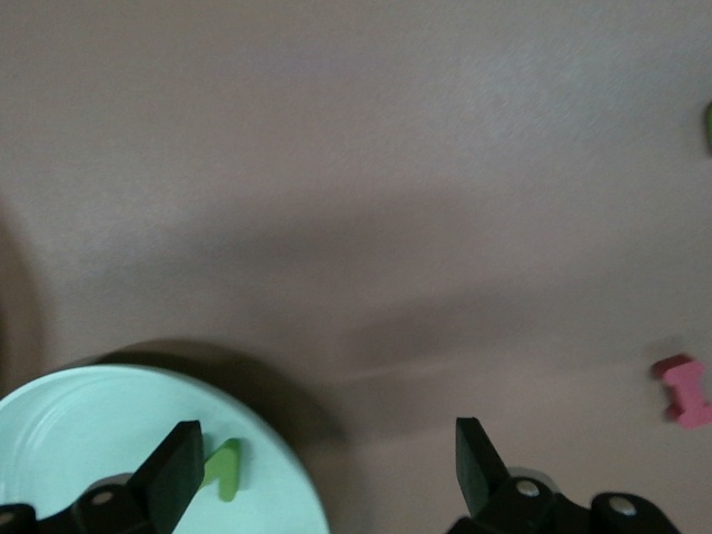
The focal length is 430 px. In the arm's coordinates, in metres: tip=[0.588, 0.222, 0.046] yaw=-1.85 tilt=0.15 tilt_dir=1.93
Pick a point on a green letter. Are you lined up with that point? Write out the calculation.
Green letter: at (225, 468)
Going straight down, the gripper lands at: (347, 366)
Error right in the image ≈ -0.064 m
Error up in the image ≈ -0.054 m
Image right, in the arm's axes = (cos(yaw), sin(yaw)) = (cos(-1.85), sin(-1.85)) = (-0.276, -0.961)
Image up, in the arm's axes = (-sin(yaw), cos(yaw)) = (0.961, -0.276)
Move = error right × image right + error up × image up = -0.064 × (-0.276, -0.961) + (-0.054) × (0.961, -0.276) = (-0.034, 0.076) m
Goal = tip + move = (0.588, 0.222) + (-0.034, 0.076) = (0.554, 0.298) m
Distance to move = √((-0.034)² + 0.076²) = 0.083 m
Lined up (within 0.02 m)? 0.083 ≥ 0.02, so no
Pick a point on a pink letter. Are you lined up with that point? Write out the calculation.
Pink letter: at (681, 389)
Going straight down, the gripper lands at: (347, 366)
Error right in the image ≈ 0.153 m
Error up in the image ≈ -0.004 m
Image right, in the arm's axes = (cos(yaw), sin(yaw)) = (cos(-1.85), sin(-1.85)) = (-0.276, -0.961)
Image up, in the arm's axes = (-sin(yaw), cos(yaw)) = (0.961, -0.276)
Move = error right × image right + error up × image up = 0.153 × (-0.276, -0.961) + (-0.004) × (0.961, -0.276) = (-0.046, -0.146) m
Goal = tip + move = (0.588, 0.222) + (-0.046, -0.146) = (0.542, 0.076) m
Distance to move = √((-0.046)² + (-0.146)²) = 0.153 m
Lined up (within 0.02 m)? 0.153 ≥ 0.02, so no
